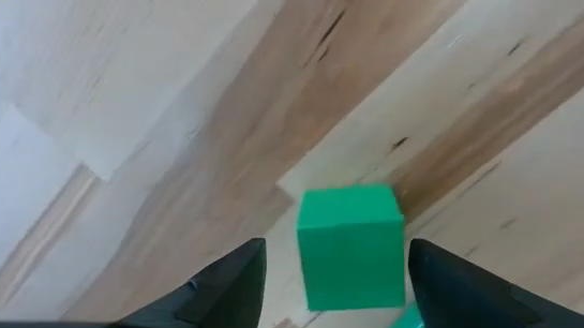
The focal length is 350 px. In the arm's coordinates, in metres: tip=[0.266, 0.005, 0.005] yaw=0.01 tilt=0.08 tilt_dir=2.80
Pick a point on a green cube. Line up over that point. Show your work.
Green cube: pixel (349, 249)
Where the gripper would land: (344, 256)
Gap right in the picture ≈ 0.001 m
Gap up in the picture ≈ 0.005 m
Picture right, in the arm's axes = (cos(yaw), sin(yaw)) = (cos(0.01), sin(0.01)) = (1.000, 0.010)
Picture up, in the arm's axes = (-sin(yaw), cos(yaw)) = (-0.010, 1.000)
Move = gap right * picture right + gap up * picture up = 0.001 * (1.000, 0.010) + 0.005 * (-0.010, 1.000) = (0.001, 0.005) m
Target = tip + move = (0.266, 0.005) + (0.001, 0.005) = (0.267, 0.010) m
Distance to move = sqrt(0.001^2 + 0.005^2) = 0.005 m
Lined up before moving (within 0.02 m)? 0.005 < 0.02, so yes
